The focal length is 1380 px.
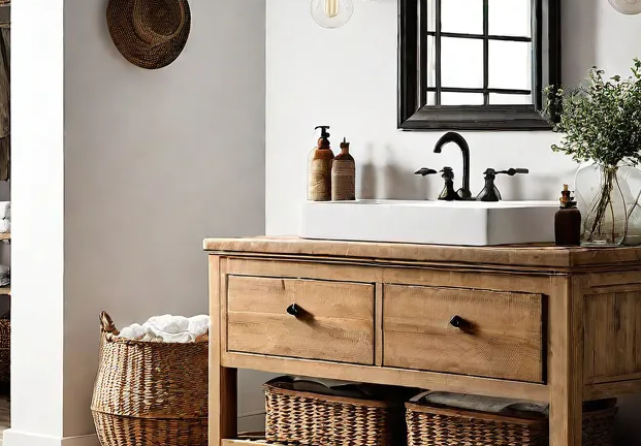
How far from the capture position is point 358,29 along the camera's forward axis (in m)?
4.43

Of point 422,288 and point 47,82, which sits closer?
point 422,288

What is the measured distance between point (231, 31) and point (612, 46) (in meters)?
1.58

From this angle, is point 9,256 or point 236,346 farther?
point 9,256

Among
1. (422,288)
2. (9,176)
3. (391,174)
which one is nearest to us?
(422,288)

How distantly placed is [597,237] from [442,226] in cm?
40

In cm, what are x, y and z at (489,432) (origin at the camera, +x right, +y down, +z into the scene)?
(43, 54, 357)

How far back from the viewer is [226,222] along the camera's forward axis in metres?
4.98

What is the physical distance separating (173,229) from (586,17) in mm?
1668

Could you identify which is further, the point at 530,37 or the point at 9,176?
the point at 9,176

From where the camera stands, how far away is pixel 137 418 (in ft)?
14.3

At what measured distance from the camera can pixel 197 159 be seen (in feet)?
16.1

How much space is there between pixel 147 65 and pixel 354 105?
2.51 ft

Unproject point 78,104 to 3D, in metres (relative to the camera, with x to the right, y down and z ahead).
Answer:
(-0.80, -0.39, 4.53)

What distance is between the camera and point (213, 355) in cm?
410

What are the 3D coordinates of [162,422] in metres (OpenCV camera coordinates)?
(-0.50, 0.64, 4.39)

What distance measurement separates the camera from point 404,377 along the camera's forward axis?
12.0 ft

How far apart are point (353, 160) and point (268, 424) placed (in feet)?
2.77

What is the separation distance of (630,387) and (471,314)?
1.44 ft

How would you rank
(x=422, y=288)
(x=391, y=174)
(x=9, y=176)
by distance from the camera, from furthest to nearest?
(x=9, y=176), (x=391, y=174), (x=422, y=288)

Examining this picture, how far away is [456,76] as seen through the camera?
4195mm

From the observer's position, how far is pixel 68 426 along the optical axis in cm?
455

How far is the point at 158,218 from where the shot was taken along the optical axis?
15.7 feet
